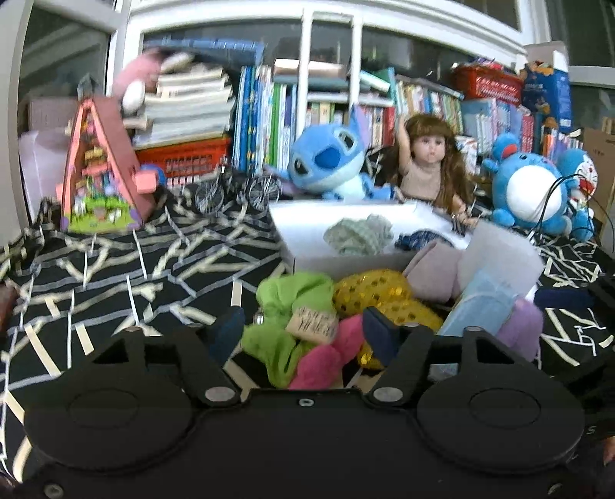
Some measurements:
For the log: distance between the spot at (162, 331) and the spot at (180, 87)?
1: 29.9 cm
2: 51.8 cm
2

What distance separates the spot at (181, 137) from the spot at (165, 141)?
1: 5.3 cm
2: 2.6 cm
3: 3.7 cm
4: 1.8 cm
3

Give me the depth of the spot at (181, 137).
1: 50.5 cm
2: 86.5 cm
1

Please report the distance between the lens and the spot at (162, 331).
1: 21.6 cm
2: 12.3 cm
1

Find the depth of the spot at (203, 39).
1: 164.9 cm
2: 103.7 cm
3: 262.3 cm
4: 65.2 cm
4

How far are the spot at (203, 39) and the spot at (432, 116) from each other?
1: 109.0 cm
2: 67.0 cm
3: 177.1 cm
4: 287.9 cm
2

How do the spot at (180, 87) and the spot at (211, 267) compare, which is closer to the camera?
1: the spot at (180, 87)
2: the spot at (211, 267)
2

